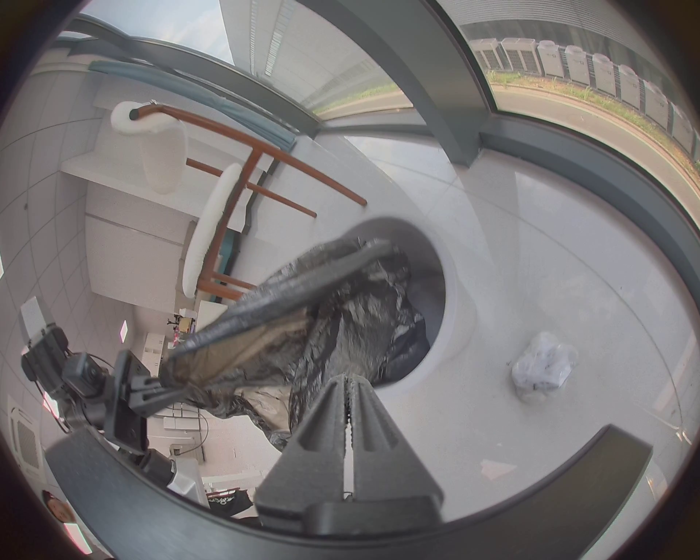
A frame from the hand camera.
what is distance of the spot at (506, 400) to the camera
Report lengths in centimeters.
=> 24.0
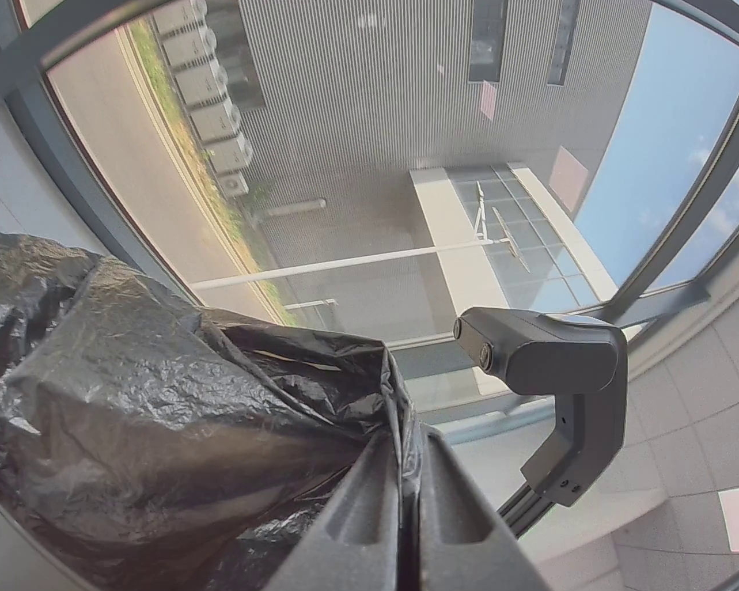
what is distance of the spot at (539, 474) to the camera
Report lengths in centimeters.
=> 22.2
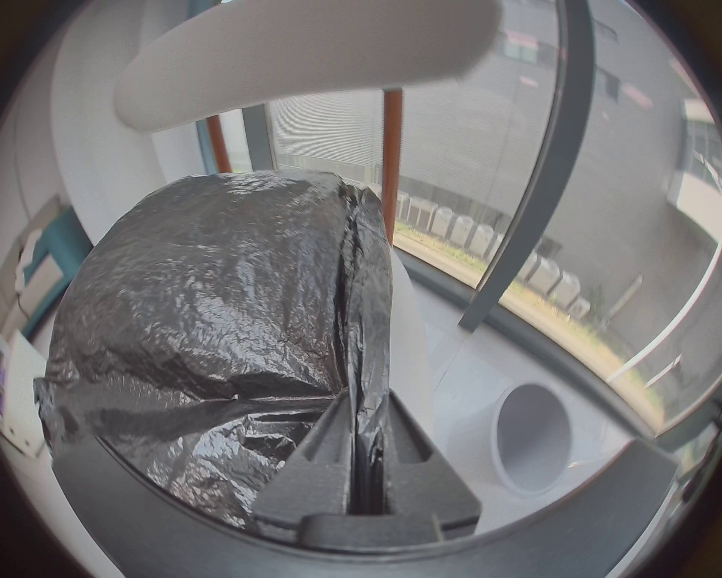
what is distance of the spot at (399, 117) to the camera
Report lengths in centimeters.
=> 20.2
